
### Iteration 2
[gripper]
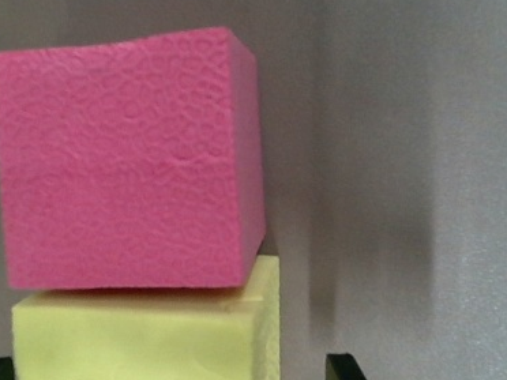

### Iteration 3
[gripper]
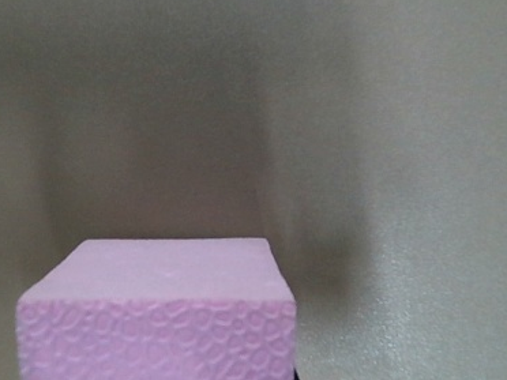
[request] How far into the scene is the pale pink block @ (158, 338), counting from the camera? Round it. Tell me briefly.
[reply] I'd say 11 centimetres.
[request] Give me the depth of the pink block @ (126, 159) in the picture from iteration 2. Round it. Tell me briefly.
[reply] I'd say 12 centimetres.
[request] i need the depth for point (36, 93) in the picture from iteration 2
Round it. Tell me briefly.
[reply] 12 centimetres, roughly.
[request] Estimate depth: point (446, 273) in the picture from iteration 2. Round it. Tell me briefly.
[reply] Roughly 17 centimetres from the viewpoint.
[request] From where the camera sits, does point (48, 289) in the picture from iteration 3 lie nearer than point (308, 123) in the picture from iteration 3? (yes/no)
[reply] yes
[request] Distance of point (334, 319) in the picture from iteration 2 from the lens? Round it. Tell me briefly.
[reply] Maybe 18 centimetres.
